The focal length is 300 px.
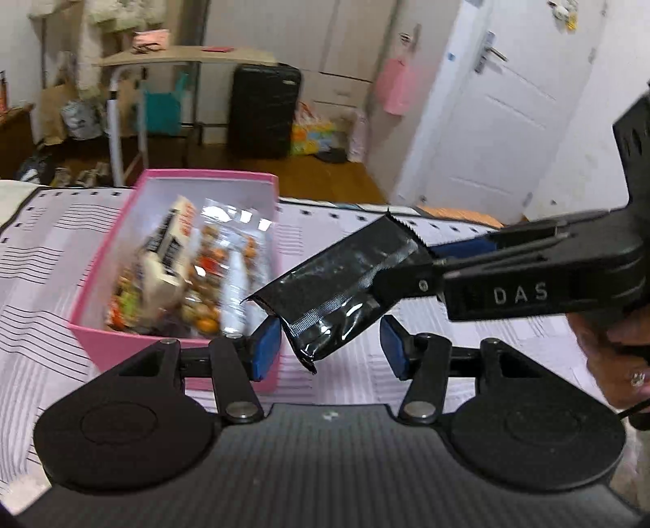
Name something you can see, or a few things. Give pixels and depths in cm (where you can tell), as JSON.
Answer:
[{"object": "striped bed cover", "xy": [48, 260]}, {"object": "pink box", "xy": [122, 345], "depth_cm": 20.9}]

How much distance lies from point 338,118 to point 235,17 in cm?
90.1

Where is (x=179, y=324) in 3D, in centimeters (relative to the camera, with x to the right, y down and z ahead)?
(-15.2, 7.6, 27.9)

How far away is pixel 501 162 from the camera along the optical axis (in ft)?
4.749

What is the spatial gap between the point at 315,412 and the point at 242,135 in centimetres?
164.6

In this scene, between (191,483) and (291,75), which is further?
(291,75)

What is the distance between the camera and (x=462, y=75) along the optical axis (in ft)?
3.652

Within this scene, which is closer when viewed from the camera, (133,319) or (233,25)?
(133,319)

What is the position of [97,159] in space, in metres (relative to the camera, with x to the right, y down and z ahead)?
(-1.230, -0.490, 1.221)

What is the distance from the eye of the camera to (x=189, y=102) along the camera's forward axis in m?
1.364

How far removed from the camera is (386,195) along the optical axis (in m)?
1.596

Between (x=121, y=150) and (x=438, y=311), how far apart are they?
1525 millimetres

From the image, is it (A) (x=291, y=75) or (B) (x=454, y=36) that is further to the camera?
(A) (x=291, y=75)

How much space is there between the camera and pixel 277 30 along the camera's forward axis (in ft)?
4.307

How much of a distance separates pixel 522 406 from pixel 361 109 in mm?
1923

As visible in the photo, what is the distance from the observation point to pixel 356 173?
5.833ft

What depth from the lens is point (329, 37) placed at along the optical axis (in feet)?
4.665

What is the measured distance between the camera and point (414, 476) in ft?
0.134
